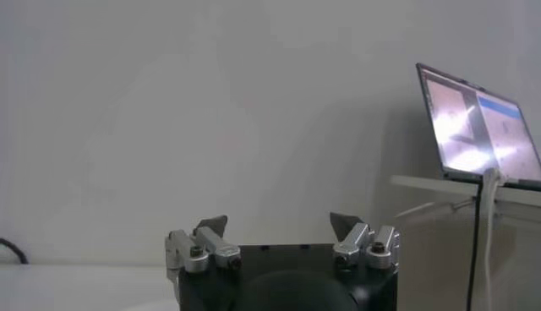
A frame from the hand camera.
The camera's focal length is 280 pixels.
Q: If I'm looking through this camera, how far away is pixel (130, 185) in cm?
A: Approx. 48.3 cm
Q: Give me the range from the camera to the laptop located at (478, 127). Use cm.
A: Approx. 61.1 cm
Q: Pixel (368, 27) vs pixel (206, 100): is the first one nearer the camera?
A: No
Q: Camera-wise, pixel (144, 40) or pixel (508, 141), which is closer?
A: Pixel (144, 40)
